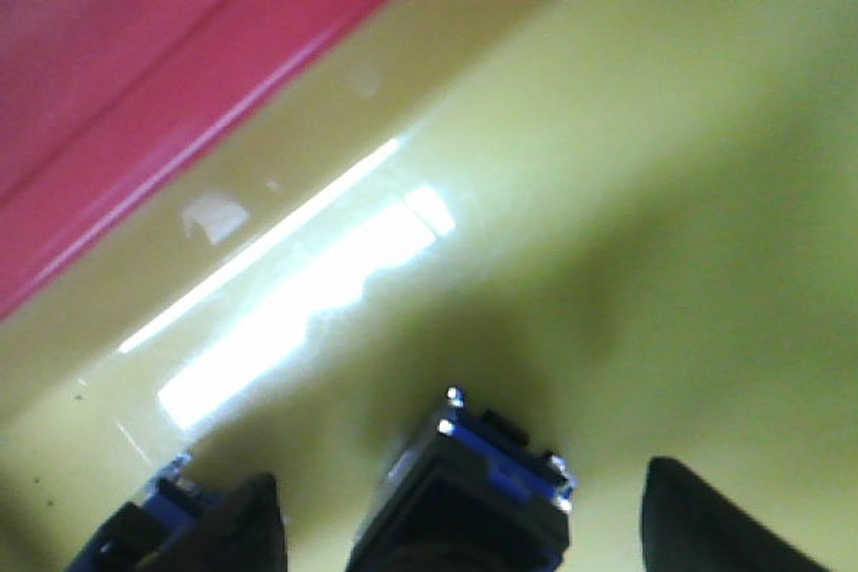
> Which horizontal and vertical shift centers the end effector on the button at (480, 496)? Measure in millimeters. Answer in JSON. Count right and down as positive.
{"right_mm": 1, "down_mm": -2}
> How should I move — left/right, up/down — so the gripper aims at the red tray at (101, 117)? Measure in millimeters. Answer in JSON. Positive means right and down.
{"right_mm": -74, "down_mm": -60}
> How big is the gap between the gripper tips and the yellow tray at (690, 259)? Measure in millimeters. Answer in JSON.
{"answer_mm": 68}
